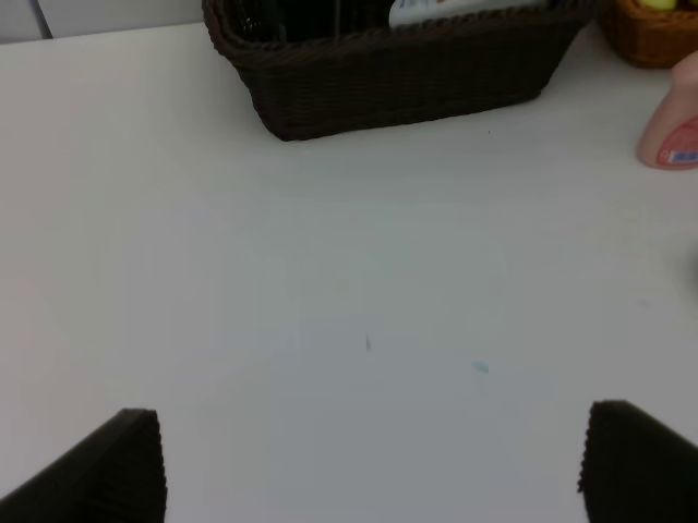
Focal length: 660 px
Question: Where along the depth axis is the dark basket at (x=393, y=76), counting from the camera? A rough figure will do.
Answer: 20 inches.

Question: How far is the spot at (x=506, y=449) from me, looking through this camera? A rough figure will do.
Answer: 16 inches.

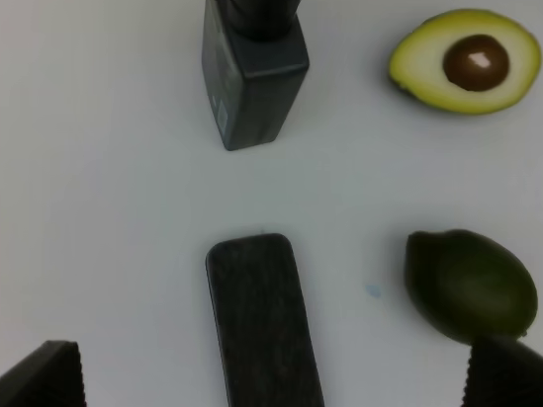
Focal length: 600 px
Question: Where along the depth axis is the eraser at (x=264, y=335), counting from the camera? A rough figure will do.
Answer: 13 inches.

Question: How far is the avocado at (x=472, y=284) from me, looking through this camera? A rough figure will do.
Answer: 13 inches.

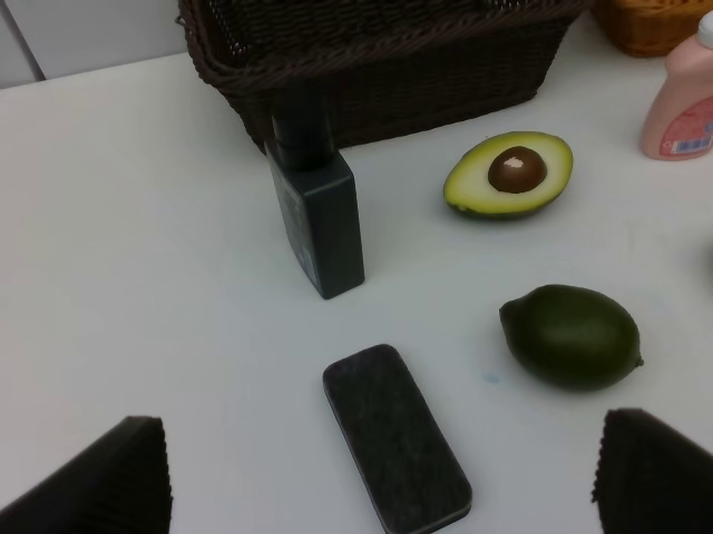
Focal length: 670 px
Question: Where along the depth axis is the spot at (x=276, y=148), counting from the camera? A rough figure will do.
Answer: 15 inches.

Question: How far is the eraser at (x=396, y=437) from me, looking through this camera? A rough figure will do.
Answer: 15 inches.

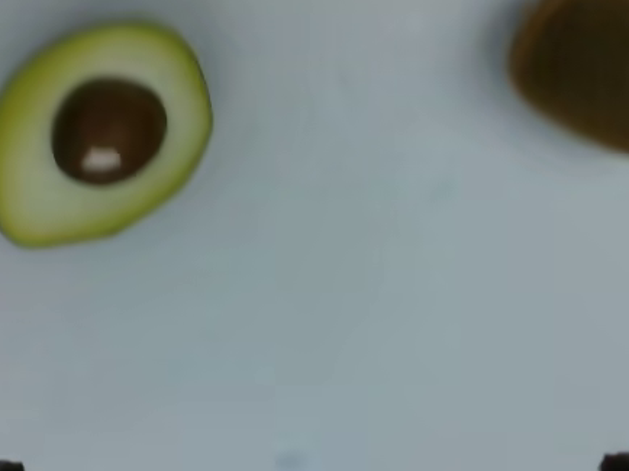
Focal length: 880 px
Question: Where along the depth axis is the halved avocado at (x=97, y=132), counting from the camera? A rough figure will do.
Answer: 11 inches.

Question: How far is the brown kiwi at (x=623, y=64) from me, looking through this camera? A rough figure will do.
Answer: 12 inches.

